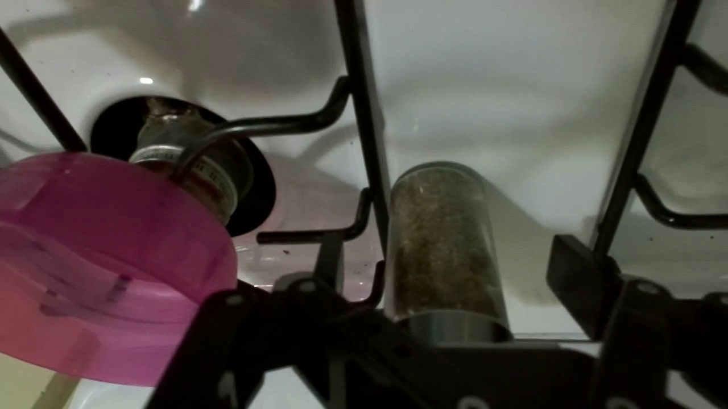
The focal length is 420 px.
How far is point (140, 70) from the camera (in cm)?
19.2
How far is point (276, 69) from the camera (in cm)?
18.5
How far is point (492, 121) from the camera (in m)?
0.172
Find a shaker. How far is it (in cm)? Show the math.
Position in the image: (443, 245)
Edge pixels: (386, 263), (494, 246)
Size in pixels = √((494 - 386)² + (263 - 246)²) = 109 px
Physical size ≈ 4.1 cm
Depth = focal length · physical size / size in pixels = 420 · 4.1 / 109 = 15.8 cm
